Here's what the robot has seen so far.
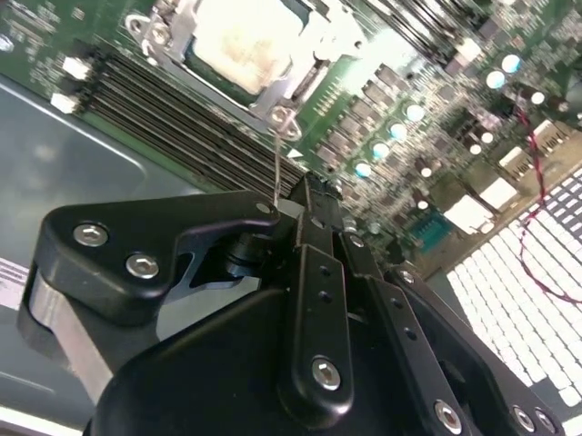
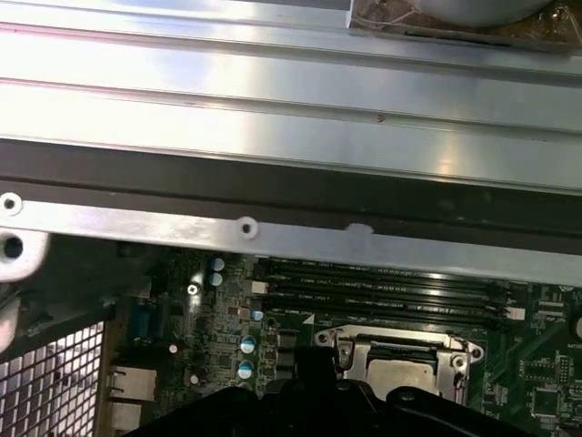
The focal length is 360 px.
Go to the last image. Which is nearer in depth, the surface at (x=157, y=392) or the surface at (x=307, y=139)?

the surface at (x=157, y=392)

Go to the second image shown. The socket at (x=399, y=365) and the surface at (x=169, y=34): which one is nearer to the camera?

the socket at (x=399, y=365)

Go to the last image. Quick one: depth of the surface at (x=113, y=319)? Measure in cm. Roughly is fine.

19 centimeters

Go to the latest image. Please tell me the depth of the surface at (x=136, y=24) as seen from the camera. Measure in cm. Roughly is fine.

25 centimeters

